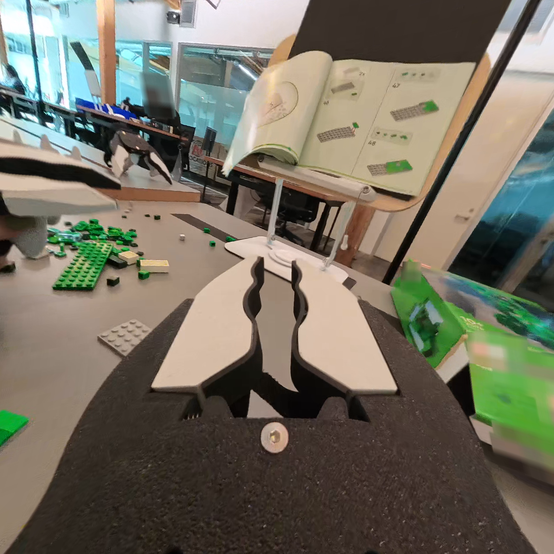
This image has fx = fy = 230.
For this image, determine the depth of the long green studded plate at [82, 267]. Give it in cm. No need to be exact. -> Approximately 26 cm
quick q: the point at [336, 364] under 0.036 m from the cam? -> No
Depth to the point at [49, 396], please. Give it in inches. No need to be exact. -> Approximately 6 in
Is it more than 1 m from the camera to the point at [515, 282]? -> Yes
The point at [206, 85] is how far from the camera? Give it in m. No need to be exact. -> Approximately 4.56 m
